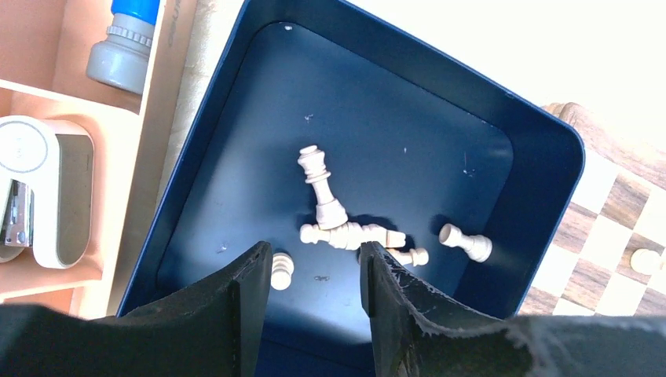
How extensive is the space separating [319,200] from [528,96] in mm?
158

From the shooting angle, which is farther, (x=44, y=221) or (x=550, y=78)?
(x=550, y=78)

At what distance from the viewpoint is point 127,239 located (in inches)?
6.32

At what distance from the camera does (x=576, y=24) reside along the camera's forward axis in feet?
0.732

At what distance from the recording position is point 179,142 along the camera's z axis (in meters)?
0.192

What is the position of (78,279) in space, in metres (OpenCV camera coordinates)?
(-0.118, 0.040, 0.151)

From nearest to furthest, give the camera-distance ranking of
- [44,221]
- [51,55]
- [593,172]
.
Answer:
[44,221], [51,55], [593,172]

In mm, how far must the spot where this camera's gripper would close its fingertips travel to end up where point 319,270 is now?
70

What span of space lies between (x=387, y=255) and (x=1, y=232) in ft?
0.520

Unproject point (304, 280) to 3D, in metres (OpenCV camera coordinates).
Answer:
(-0.021, 0.056, 0.213)

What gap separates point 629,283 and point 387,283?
22.9 centimetres

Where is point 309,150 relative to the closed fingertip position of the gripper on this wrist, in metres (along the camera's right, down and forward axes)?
(-0.008, -0.048, 0.044)

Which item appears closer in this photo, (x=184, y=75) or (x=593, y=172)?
(x=184, y=75)

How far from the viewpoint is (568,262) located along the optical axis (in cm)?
21.6

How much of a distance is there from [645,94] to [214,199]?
11.95 inches

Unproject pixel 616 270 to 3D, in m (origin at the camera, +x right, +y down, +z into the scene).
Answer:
(0.187, 0.053, 0.224)

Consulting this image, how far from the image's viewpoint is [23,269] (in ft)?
0.469

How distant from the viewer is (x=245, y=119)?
0.195 meters

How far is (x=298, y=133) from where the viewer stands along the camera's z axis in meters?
0.201

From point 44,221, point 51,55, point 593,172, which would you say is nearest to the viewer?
point 44,221

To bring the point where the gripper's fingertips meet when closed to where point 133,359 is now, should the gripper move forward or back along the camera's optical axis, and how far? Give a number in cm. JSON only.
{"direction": "back", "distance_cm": 10.0}

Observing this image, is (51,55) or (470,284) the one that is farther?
(470,284)

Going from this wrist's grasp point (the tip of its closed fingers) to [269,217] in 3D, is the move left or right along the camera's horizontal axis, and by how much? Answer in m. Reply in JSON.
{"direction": "left", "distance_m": 0.034}

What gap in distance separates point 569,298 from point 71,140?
293 millimetres

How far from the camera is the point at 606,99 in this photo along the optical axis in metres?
0.234

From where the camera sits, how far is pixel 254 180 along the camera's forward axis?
0.200 meters

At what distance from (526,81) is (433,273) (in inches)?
5.60
